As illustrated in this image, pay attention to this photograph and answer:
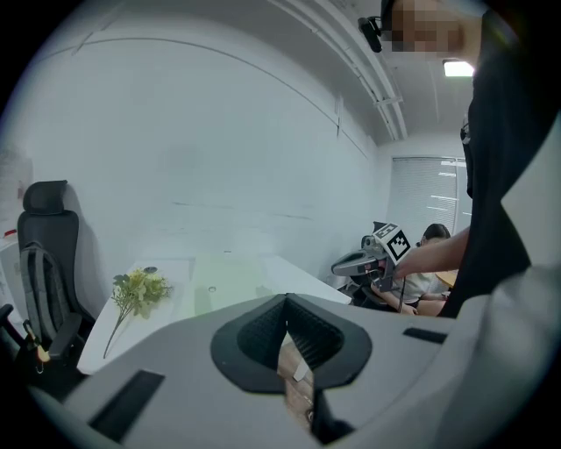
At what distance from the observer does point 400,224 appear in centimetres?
173.7

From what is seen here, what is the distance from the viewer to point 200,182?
629 millimetres

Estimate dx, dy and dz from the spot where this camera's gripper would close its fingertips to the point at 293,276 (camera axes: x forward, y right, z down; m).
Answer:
(0.575, 0.055, 0.226)

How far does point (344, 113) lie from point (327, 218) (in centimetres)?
137.0

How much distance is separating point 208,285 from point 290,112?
4.093 ft

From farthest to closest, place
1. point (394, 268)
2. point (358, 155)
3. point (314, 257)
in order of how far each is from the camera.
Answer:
point (358, 155) → point (314, 257) → point (394, 268)

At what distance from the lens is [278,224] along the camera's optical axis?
3.183 feet

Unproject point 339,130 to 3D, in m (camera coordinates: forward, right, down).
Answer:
(1.234, 0.654, -1.072)

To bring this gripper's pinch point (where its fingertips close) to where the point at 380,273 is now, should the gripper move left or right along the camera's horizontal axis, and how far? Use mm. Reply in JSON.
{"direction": "right", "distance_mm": 226}

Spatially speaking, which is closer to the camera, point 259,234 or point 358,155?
point 259,234

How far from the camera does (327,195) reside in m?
1.246

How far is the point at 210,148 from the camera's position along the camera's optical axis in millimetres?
621

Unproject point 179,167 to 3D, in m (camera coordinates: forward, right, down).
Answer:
(0.551, -0.527, -0.295)

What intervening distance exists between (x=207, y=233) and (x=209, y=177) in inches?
12.44

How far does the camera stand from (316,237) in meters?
1.246

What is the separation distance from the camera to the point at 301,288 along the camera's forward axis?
57.2 centimetres

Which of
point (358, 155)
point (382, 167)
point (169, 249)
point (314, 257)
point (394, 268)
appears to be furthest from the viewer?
point (382, 167)

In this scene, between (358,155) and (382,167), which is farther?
(382,167)

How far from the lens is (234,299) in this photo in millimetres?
424

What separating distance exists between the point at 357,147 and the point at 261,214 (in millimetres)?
1643

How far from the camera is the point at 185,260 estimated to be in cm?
62.3

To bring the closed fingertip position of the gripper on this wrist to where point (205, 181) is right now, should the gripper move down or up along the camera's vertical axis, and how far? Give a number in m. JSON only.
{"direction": "up", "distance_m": 0.289}

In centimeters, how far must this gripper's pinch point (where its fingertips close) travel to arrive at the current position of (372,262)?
25.0

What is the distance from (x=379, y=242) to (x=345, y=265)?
0.097m

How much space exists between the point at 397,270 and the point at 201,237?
2.790ft

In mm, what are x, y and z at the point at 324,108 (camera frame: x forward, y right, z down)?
(1057, 441, -1197)
